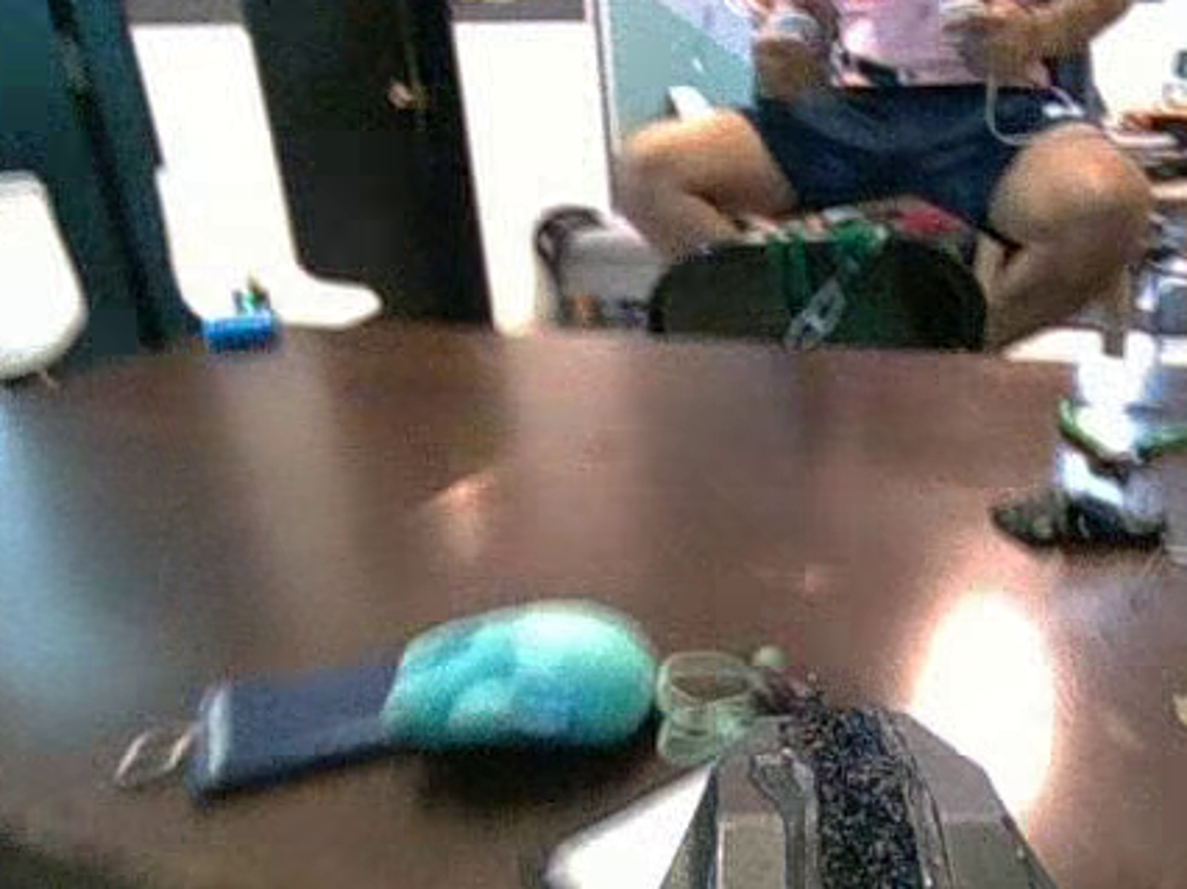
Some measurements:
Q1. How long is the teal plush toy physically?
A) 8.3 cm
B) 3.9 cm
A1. A

